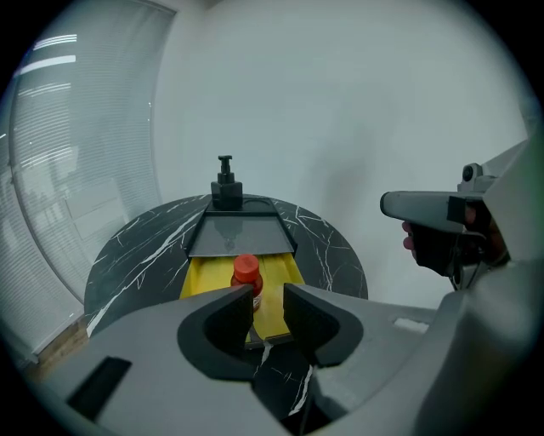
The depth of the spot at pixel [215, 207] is 33.9 centimetres.
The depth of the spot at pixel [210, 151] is 77.5 centimetres.
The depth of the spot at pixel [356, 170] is 54.0 centimetres.
